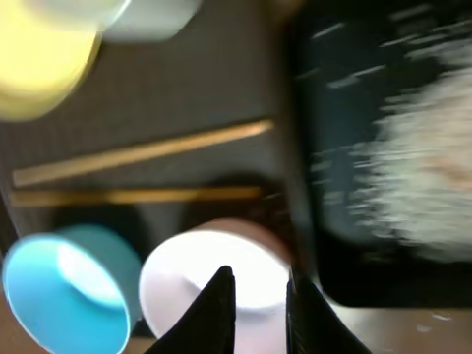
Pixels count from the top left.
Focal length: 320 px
The yellow plate seen at <18, 62> lies to the gripper's left.
The black tray seen at <368, 269> lies to the gripper's right.
The TCP, moving up or down in the tool frame to center on the yellow plate seen at <18, 62>, needs to go 48 mm up.
Along the gripper's pointing direction, the black tray seen at <368, 269> lies ahead of the fingertips by 111 mm.
